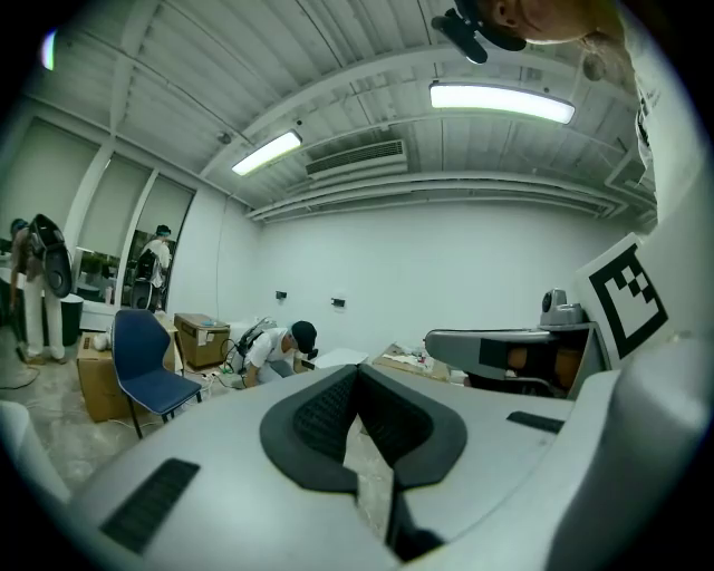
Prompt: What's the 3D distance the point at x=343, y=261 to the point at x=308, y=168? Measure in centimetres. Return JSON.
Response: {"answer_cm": 141}

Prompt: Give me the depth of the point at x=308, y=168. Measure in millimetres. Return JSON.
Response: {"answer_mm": 2024}

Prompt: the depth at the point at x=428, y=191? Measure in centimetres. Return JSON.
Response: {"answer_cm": 214}

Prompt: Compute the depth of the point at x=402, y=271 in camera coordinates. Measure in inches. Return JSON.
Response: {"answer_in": 85}

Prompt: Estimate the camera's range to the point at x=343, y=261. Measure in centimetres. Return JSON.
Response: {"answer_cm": 252}

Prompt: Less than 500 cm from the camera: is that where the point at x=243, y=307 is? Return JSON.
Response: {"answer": true}

